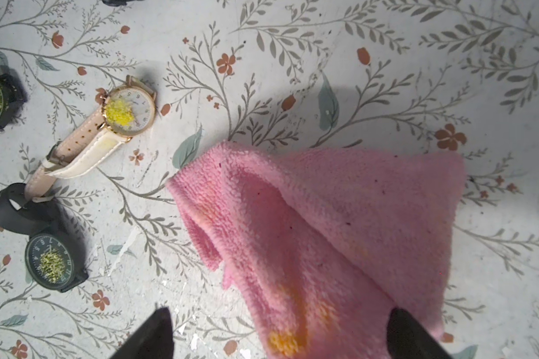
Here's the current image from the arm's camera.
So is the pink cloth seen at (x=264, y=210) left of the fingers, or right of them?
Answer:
The lateral correction needed for the pink cloth seen at (x=264, y=210) is to the left.
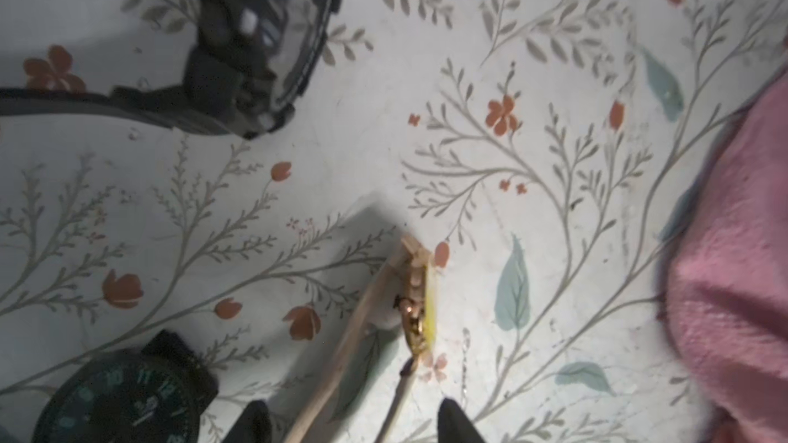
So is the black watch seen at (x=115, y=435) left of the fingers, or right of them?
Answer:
The lateral correction needed for the black watch seen at (x=115, y=435) is to the left.
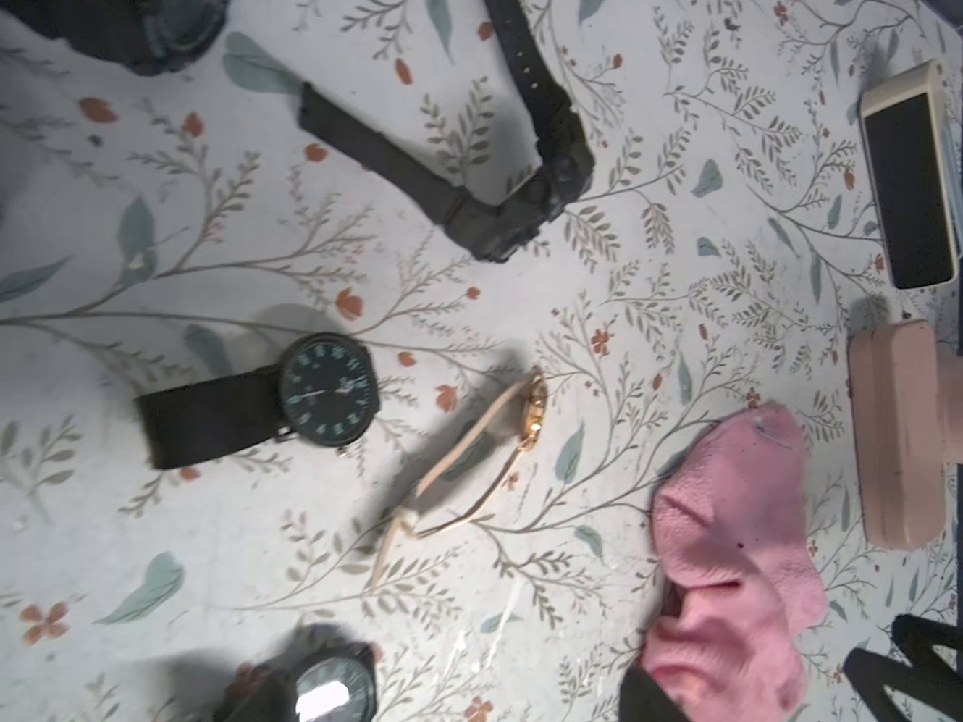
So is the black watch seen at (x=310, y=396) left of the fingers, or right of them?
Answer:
The lateral correction needed for the black watch seen at (x=310, y=396) is to the left.
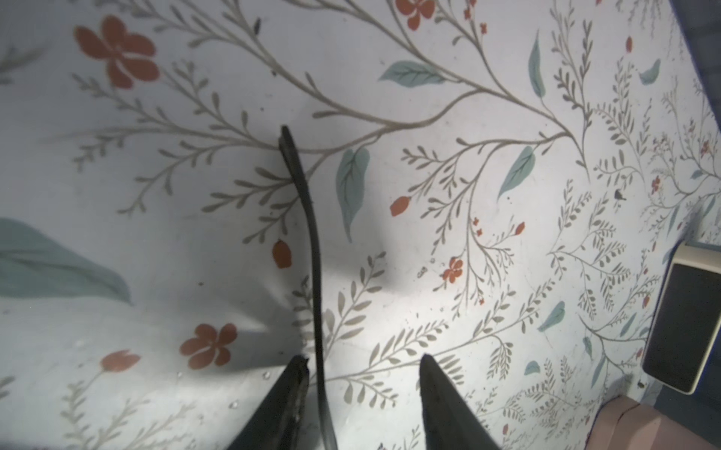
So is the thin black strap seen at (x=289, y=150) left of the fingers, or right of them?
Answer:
The lateral correction needed for the thin black strap seen at (x=289, y=150) is to the left.
